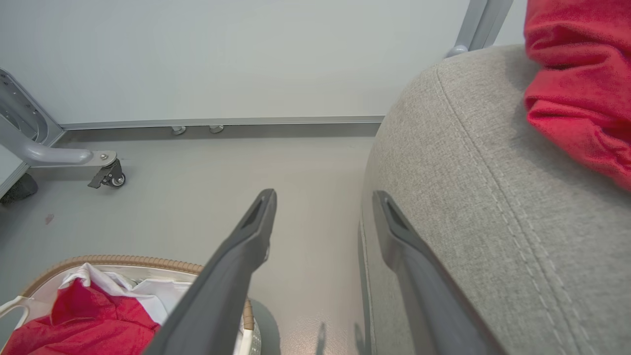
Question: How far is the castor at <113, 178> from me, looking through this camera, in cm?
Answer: Approximately 54.5 centimeters.

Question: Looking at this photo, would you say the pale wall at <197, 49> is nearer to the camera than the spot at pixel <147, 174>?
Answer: Yep.

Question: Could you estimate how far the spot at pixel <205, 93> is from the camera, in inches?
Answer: Approximately 21.4 inches.

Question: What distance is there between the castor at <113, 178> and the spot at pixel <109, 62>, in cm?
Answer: Approximately 25.3 centimeters.

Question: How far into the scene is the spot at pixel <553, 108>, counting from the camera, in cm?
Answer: Approximately 11.6 centimeters.

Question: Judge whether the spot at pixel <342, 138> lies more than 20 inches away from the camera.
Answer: Yep.

